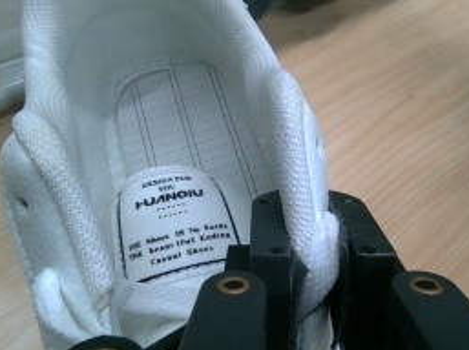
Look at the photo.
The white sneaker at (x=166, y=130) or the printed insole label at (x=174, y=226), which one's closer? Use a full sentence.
Between the printed insole label at (x=174, y=226) and the white sneaker at (x=166, y=130), the one closer to the camera is the printed insole label.
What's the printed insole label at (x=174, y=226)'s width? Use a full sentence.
Measured across, the printed insole label at (x=174, y=226) comes to 3.5 cm.
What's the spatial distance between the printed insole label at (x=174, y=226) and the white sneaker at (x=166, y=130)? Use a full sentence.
The distance from the printed insole label at (x=174, y=226) to the white sneaker at (x=166, y=130) is 5.7 cm.
